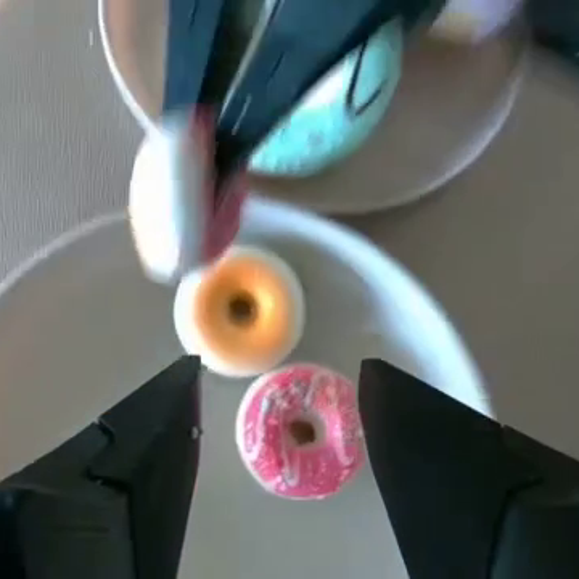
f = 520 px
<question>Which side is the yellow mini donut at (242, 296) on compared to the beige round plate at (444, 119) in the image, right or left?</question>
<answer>Left</answer>
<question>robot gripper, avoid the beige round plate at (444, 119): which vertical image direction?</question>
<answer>Down</answer>
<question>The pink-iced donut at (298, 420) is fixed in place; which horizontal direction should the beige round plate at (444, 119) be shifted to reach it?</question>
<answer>Left</answer>
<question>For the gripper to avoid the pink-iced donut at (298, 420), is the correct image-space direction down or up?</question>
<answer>Up</answer>
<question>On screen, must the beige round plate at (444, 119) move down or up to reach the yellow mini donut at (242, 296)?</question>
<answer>Down</answer>
